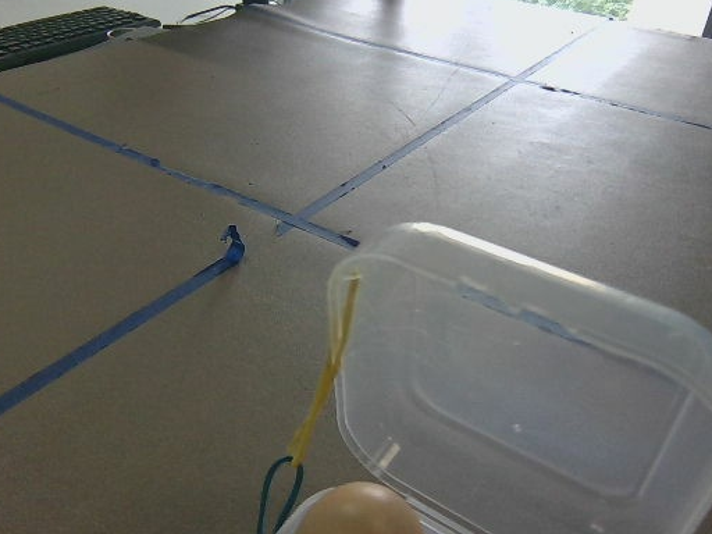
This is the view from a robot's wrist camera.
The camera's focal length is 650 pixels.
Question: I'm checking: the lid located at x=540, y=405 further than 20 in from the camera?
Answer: nope

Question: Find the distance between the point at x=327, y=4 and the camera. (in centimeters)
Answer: 99.2 cm

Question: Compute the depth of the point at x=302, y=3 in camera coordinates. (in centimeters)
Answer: 99.1 cm

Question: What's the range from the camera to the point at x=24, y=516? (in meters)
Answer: 0.243 m

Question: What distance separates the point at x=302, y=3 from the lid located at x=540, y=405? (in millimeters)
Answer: 893 mm

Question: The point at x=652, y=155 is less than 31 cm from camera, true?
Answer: nope

